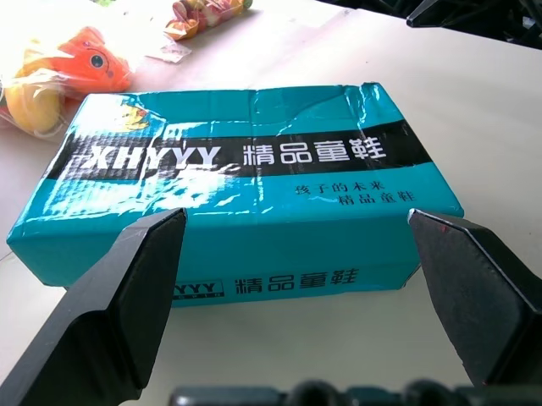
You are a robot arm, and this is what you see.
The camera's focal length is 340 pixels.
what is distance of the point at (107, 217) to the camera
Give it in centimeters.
15.2

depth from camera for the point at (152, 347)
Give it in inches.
2.9

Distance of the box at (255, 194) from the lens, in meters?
0.163

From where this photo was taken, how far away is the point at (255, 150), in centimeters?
18.7

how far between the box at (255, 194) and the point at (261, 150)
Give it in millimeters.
36

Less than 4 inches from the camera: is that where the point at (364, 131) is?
no

